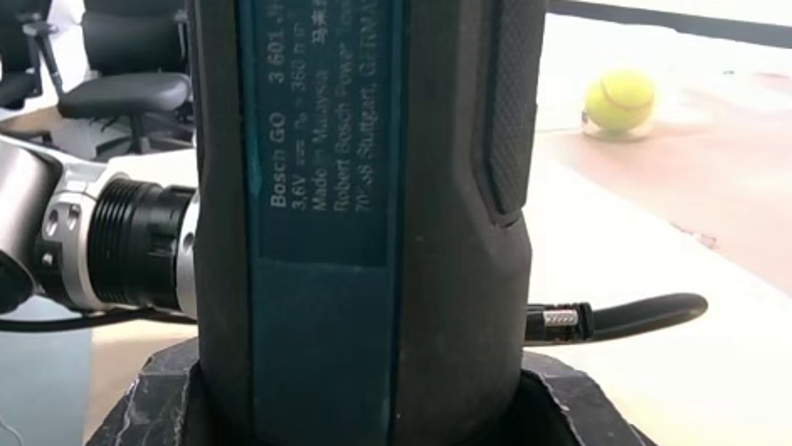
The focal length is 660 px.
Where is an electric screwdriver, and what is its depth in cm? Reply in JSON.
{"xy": [365, 111], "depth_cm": 6.0}
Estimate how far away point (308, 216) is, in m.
0.063
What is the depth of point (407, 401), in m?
0.067
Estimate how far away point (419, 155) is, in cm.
6.0
